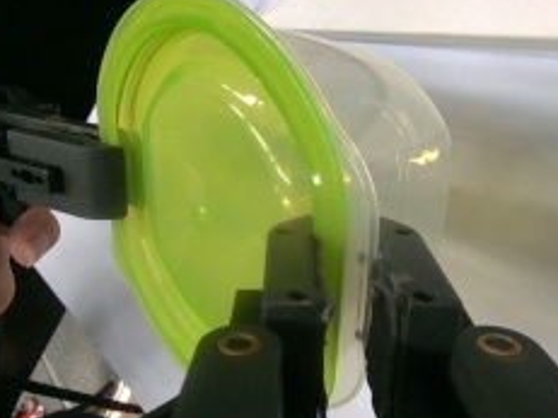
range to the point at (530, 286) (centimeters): 19.0
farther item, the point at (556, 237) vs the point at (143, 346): point at (143, 346)
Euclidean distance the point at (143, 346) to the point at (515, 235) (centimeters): 23.9
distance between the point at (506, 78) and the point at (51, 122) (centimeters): 18.5
